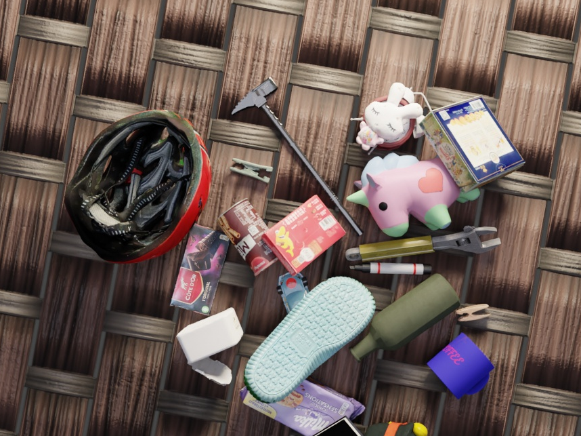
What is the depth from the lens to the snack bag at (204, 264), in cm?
112.0
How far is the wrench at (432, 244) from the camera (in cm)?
110.0
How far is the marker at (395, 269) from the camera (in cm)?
111.6
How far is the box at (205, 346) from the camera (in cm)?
107.5
